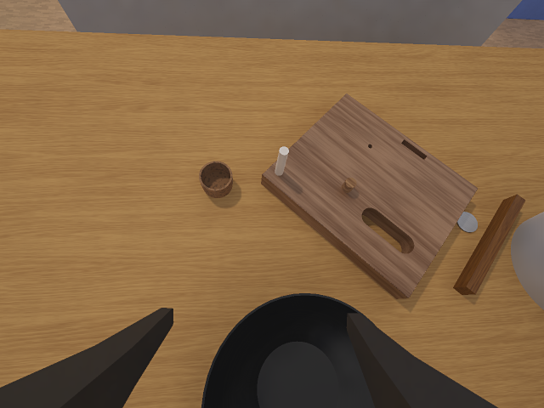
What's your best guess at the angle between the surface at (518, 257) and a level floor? 82°
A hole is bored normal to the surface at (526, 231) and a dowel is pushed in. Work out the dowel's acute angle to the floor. 8°
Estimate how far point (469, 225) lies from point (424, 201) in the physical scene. 7cm
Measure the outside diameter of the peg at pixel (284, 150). 1cm
